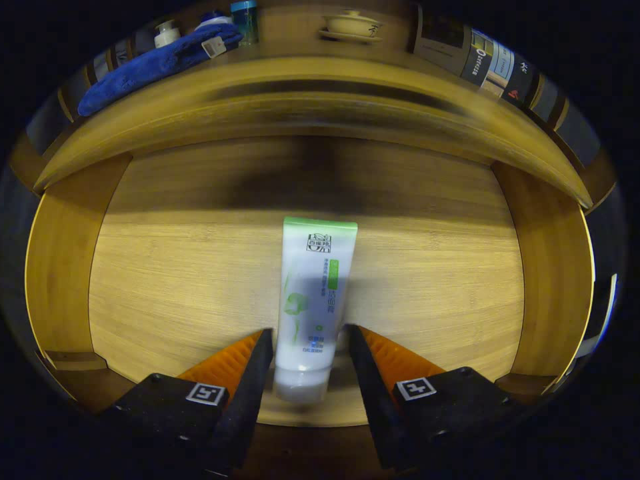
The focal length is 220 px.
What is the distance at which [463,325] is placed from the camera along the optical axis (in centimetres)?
14.7

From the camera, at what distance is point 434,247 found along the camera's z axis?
0.162 metres

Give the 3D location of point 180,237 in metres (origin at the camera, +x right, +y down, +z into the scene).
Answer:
(-0.115, -0.003, 0.155)

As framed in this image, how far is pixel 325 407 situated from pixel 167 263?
191 millimetres

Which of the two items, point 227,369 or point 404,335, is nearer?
point 227,369

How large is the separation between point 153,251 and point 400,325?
0.711 feet

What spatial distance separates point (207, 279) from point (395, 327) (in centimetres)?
14.9

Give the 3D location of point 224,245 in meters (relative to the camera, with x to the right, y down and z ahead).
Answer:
(-0.073, 0.004, 0.156)

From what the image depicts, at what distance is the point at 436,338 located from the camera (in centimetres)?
14.4

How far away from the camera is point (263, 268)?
15.3cm

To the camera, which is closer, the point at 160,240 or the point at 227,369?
the point at 227,369

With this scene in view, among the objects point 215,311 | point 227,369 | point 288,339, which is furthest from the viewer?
point 215,311

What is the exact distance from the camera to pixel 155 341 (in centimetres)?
12.9

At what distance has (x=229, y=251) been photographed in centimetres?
15.5

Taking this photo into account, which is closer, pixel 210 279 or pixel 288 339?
pixel 288 339

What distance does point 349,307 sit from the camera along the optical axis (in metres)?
0.148

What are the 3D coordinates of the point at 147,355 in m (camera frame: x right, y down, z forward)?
(-0.156, 0.119, 0.123)

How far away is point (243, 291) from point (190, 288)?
0.045m

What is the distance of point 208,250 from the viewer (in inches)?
6.07

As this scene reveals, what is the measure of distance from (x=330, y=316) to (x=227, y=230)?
106mm

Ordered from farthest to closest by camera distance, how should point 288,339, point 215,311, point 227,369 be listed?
point 215,311 > point 288,339 > point 227,369

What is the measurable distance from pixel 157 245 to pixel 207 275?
6.1 centimetres

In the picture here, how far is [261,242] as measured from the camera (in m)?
0.158
